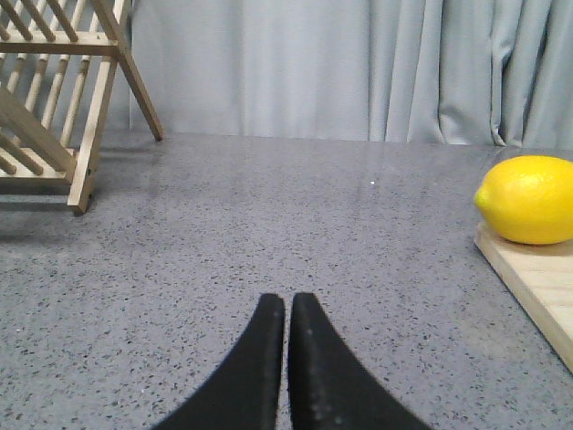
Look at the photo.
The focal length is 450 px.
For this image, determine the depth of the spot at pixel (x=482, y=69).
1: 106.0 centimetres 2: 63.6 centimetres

2: 63.6 centimetres

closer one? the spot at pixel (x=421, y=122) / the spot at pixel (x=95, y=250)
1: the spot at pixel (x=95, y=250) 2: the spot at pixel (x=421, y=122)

1: the spot at pixel (x=95, y=250)

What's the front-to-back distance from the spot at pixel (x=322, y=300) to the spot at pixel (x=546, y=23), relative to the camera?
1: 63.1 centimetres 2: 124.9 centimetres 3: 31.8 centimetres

3: 31.8 centimetres

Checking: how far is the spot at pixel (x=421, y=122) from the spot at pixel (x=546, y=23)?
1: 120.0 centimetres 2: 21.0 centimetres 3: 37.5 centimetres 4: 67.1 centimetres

2: 21.0 centimetres

